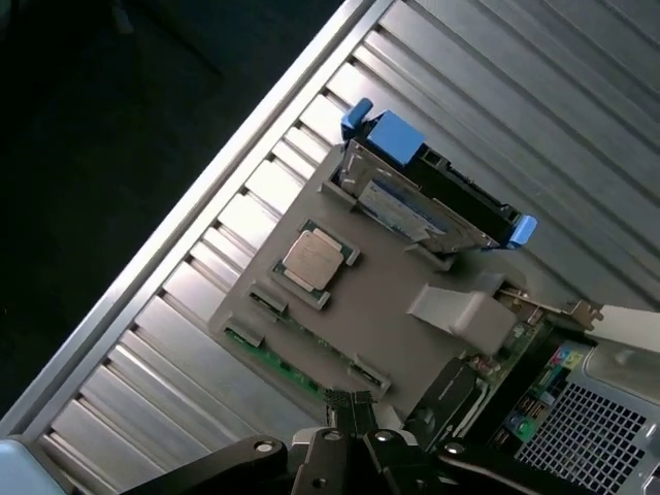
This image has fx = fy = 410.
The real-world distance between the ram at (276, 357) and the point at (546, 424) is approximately 0.224m.
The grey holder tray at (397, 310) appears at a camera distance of 0.369m.
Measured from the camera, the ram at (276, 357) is 0.356m away.
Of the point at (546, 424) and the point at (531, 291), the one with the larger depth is the point at (531, 291).
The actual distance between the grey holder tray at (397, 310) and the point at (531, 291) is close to 0.128m.
